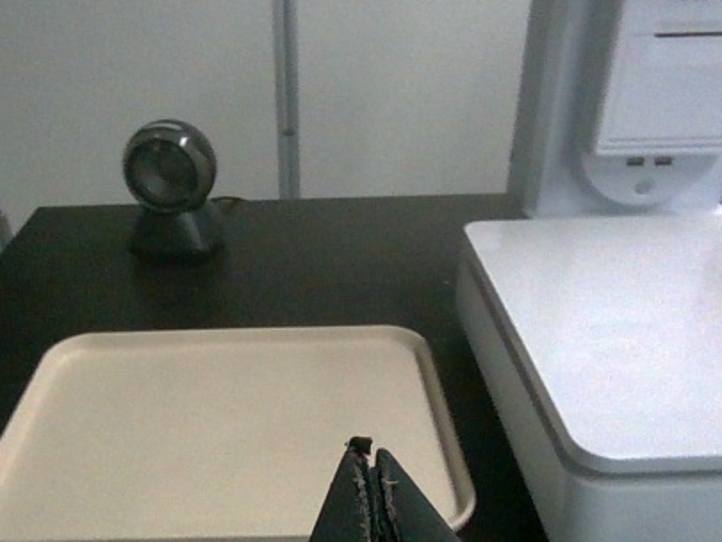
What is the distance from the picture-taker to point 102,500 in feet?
1.366

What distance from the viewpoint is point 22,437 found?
0.460 metres

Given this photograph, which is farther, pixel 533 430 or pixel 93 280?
pixel 93 280

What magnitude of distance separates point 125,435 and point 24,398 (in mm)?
82

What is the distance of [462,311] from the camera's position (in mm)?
569

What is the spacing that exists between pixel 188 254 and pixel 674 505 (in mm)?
497

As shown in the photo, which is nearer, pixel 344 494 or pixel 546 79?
pixel 344 494

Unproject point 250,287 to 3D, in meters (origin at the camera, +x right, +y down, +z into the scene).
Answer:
(-0.102, 0.016, 0.661)

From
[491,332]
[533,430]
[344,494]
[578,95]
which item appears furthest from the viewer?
[578,95]

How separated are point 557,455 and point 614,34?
1.151 ft

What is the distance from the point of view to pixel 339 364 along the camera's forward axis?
0.548m

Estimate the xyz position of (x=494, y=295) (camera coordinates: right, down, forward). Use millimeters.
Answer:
(87, 16, 480)

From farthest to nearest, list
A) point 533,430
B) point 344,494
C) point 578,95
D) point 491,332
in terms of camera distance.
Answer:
point 578,95 > point 491,332 > point 533,430 > point 344,494

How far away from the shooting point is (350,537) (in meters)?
0.078

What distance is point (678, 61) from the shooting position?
57.8 cm

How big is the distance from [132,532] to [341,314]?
0.274 meters

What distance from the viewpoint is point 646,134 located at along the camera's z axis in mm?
602

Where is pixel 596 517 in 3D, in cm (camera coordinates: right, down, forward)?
(11.3, 11.9, 34.8)

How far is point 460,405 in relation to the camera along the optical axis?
1.655 ft

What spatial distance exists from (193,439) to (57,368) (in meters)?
0.143

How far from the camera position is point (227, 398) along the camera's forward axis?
20.12 inches

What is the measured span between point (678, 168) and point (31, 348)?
0.564m
